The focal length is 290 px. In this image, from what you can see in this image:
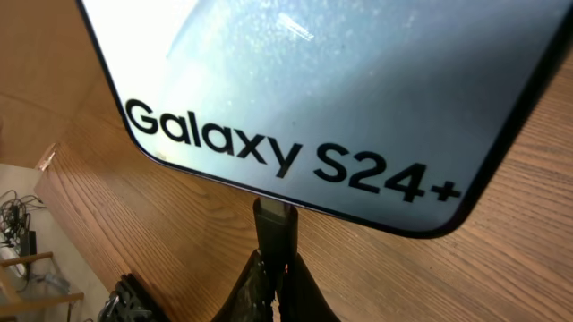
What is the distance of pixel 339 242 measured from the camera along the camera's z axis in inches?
15.41

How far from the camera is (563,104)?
1.073ft

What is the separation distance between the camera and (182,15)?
46 mm

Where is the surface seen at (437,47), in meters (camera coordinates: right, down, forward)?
(0.020, -0.015, 0.038)

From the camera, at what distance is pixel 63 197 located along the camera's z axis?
2.146 feet

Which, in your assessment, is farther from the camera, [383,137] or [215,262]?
[215,262]

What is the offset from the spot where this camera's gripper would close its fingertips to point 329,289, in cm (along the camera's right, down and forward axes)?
(6.1, 13.7, 28.8)

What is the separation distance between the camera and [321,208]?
2.40 inches

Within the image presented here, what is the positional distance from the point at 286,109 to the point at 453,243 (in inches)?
14.48

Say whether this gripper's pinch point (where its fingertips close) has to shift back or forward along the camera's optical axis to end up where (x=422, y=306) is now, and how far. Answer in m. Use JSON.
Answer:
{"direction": "forward", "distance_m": 0.243}

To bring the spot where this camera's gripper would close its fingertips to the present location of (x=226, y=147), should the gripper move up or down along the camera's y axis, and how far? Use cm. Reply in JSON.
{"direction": "up", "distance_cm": 3.7}

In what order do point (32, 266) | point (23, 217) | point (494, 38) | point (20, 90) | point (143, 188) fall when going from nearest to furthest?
point (494, 38), point (143, 188), point (20, 90), point (32, 266), point (23, 217)

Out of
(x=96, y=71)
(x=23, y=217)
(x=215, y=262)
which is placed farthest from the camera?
(x=23, y=217)

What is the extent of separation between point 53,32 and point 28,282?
224.5 centimetres

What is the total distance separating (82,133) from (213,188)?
41.5cm

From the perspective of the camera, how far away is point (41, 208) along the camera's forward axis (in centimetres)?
216.3

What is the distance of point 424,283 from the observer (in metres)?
0.342

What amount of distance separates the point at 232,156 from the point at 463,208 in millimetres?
44

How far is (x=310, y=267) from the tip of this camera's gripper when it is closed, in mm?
327

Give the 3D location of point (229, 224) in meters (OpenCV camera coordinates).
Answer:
(-0.087, 0.105, 0.465)

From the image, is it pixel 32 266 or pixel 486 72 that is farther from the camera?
pixel 32 266

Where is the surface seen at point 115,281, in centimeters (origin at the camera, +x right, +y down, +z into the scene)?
(-31.2, 22.6, 53.5)

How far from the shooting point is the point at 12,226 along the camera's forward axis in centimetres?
225.0

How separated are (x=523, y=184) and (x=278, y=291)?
1.200ft

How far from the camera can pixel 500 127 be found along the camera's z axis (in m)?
0.041

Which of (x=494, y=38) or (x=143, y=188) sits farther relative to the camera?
(x=143, y=188)

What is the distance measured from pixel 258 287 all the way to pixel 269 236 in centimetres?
1.9
